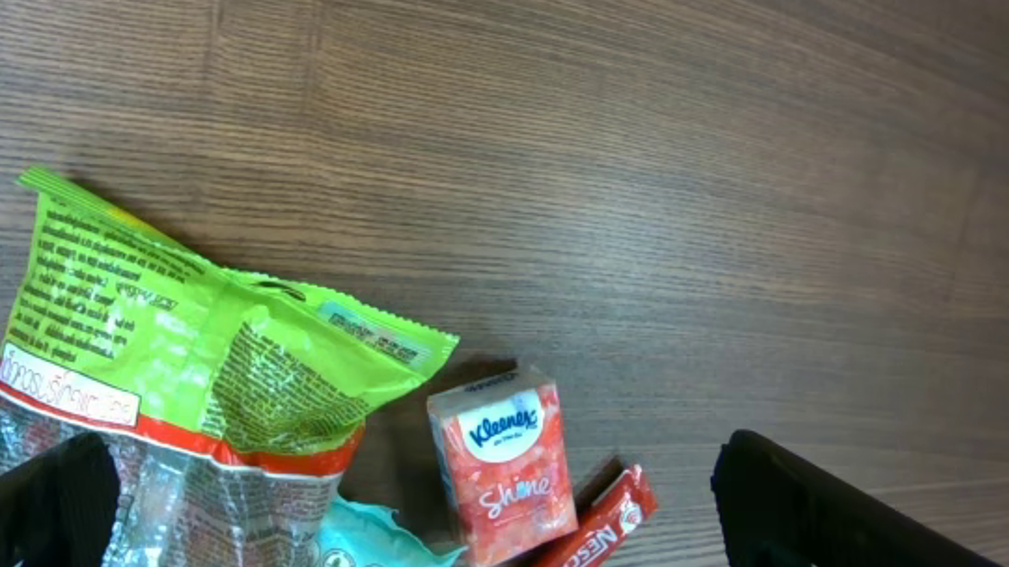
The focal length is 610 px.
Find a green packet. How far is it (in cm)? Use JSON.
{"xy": [224, 362], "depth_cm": 18.5}
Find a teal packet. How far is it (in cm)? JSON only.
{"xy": [370, 554], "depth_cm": 23.0}
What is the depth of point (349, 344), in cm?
20.3
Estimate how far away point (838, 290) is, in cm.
35.7
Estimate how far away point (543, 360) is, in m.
0.283
